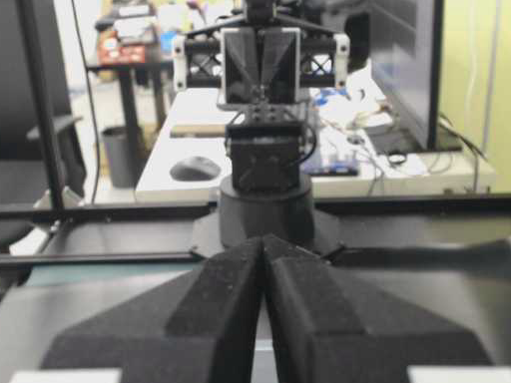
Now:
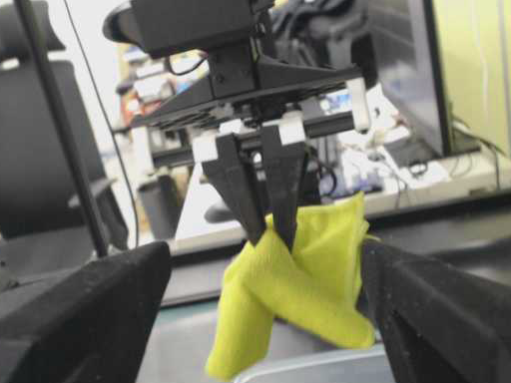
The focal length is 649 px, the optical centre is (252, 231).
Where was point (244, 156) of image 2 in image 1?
moved
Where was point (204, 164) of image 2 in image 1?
moved
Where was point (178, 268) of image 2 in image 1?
[134, 222]
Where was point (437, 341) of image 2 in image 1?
on the gripper
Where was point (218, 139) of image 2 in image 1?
moved
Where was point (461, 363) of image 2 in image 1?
on the gripper
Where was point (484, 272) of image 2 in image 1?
[453, 276]
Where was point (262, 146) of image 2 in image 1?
moved
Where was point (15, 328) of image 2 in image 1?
on the gripper
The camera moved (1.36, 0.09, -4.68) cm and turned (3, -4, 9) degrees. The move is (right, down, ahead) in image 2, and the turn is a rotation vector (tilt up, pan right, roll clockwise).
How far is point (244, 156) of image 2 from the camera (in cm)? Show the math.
In image 1: it moved, so can't triangulate
Estimated depth ≈ 39.9 cm
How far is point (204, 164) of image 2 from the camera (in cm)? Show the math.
In image 1: it moved, so can't triangulate
Estimated depth ≈ 39.8 cm
